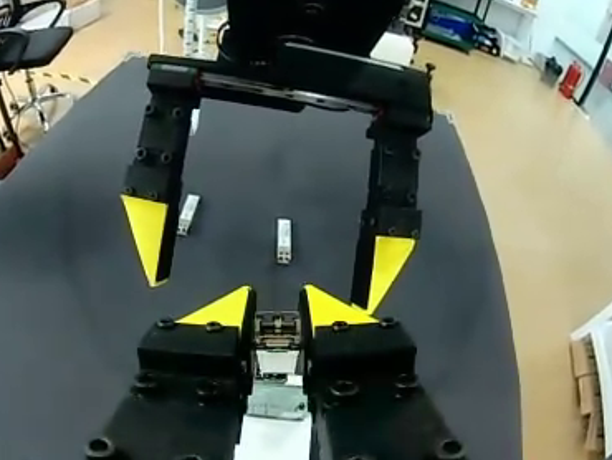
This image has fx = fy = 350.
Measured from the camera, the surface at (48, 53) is 110.3 centimeters away.
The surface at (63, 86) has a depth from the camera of 170.0 centimeters.
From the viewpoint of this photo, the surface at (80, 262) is 31.7 centimeters away.
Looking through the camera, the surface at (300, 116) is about 54.3 centimeters away.
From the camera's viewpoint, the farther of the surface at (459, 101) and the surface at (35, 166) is the surface at (459, 101).
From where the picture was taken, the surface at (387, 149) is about 15.1 centimeters away.
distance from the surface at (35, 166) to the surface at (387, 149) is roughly 47.4 centimeters
